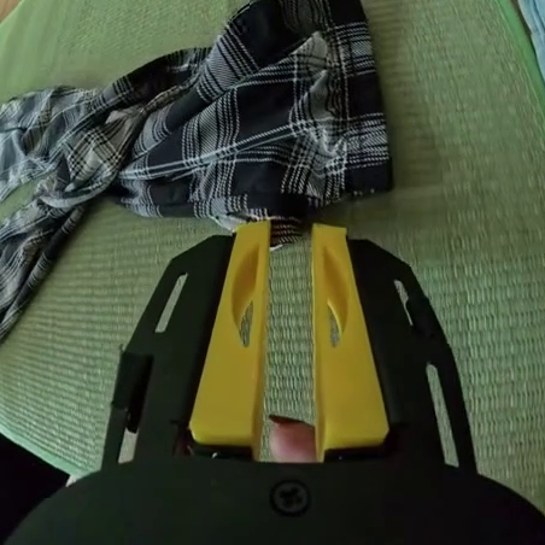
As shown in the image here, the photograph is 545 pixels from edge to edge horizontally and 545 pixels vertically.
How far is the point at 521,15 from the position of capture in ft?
0.479

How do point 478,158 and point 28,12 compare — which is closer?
point 478,158

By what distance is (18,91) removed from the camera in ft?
1.194

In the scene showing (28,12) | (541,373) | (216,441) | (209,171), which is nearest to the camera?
(216,441)

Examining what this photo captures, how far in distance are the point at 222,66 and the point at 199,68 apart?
46 millimetres

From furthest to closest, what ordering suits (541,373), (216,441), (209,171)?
1. (209,171)
2. (541,373)
3. (216,441)

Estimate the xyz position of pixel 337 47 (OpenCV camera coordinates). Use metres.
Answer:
(0.040, -0.141, 0.182)

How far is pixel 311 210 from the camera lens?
19.4cm

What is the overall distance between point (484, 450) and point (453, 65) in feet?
0.765

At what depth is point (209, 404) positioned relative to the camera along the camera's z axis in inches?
2.66

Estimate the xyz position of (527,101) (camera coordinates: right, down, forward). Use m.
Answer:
(0.153, -0.099, 0.150)

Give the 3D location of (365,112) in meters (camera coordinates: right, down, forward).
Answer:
(0.054, -0.093, 0.179)

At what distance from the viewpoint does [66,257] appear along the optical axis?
284 mm

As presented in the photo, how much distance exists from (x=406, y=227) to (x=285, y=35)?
14.4 centimetres

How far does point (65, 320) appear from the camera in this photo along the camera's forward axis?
28.2 centimetres

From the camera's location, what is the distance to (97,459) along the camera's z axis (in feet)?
0.873

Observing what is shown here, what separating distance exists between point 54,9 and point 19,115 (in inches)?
7.83

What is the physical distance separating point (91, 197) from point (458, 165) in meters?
0.275

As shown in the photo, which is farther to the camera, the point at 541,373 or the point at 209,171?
the point at 209,171

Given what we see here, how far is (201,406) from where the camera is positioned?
2.65 inches

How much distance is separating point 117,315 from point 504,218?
276 millimetres

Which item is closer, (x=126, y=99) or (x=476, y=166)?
(x=476, y=166)

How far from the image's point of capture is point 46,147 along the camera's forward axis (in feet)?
0.966
